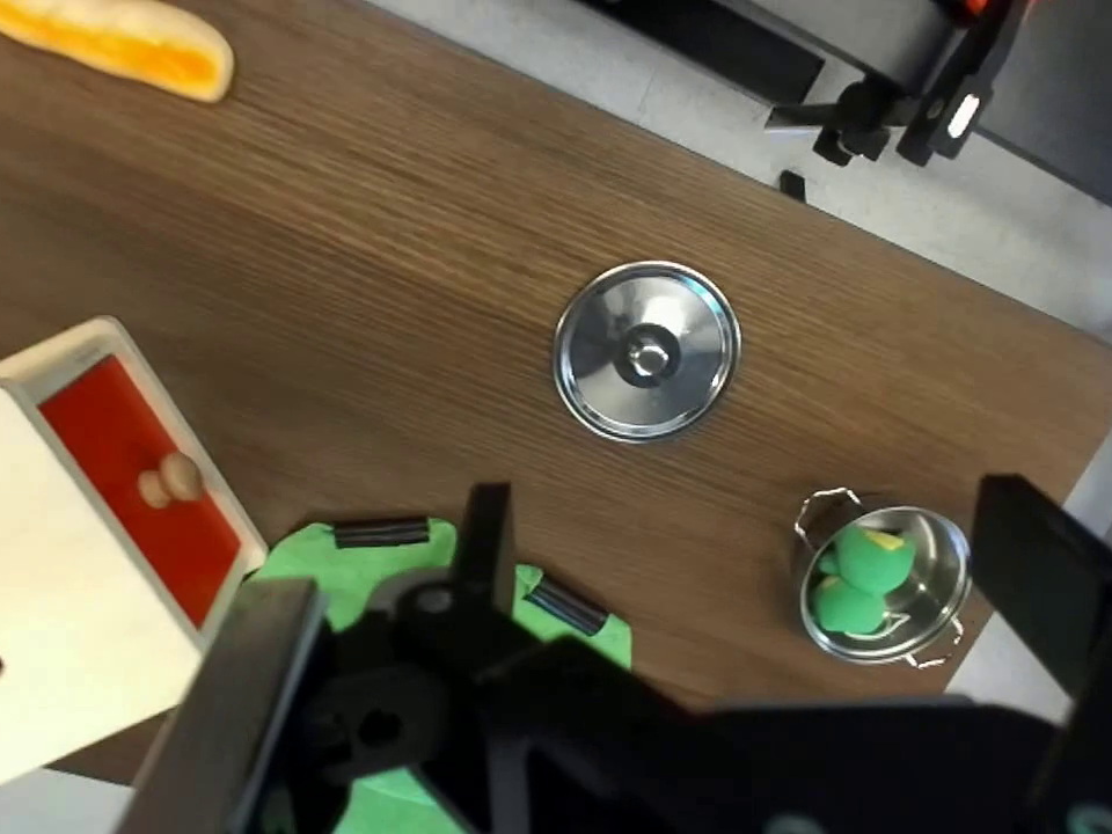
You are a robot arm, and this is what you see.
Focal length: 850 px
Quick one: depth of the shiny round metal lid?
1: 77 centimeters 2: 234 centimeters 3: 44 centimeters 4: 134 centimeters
3
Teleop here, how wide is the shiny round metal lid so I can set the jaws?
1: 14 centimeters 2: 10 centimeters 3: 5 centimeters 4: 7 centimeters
2
